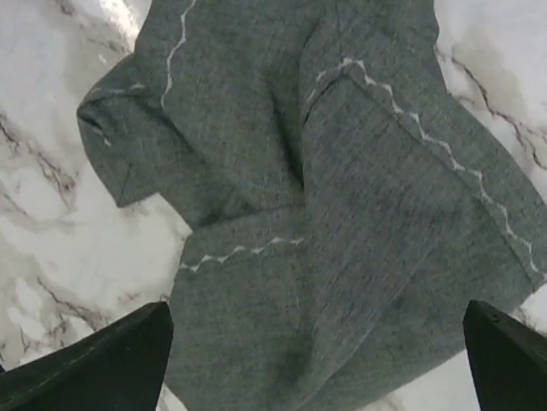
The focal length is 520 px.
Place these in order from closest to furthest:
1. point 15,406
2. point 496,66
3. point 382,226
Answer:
point 15,406, point 382,226, point 496,66

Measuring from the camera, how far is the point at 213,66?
27.2 cm

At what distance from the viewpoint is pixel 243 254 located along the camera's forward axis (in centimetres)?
27.9

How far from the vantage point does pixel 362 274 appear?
0.776 feet

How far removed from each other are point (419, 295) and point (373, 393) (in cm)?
6.8

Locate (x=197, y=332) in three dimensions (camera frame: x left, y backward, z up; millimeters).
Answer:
(43, -298, -73)

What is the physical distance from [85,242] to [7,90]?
3.70 inches

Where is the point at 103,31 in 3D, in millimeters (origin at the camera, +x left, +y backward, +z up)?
(90, -297, 93)

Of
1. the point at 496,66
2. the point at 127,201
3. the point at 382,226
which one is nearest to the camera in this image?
the point at 382,226

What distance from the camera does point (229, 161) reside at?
0.28m

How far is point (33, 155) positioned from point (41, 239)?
0.05 meters

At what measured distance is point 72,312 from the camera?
339 millimetres

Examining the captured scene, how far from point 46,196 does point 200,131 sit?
0.11m

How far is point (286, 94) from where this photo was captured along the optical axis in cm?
26.7

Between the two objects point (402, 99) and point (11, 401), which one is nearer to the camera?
point (11, 401)

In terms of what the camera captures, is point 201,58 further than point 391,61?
Yes

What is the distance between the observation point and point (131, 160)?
0.29 meters

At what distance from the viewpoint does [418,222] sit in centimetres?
24.6

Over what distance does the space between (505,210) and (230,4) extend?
170 millimetres

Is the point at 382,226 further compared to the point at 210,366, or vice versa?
the point at 210,366

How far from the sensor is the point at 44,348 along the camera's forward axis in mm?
348

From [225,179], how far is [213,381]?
0.11m

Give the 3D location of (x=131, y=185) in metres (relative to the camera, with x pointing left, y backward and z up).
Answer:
(0.080, -0.310, 0.011)
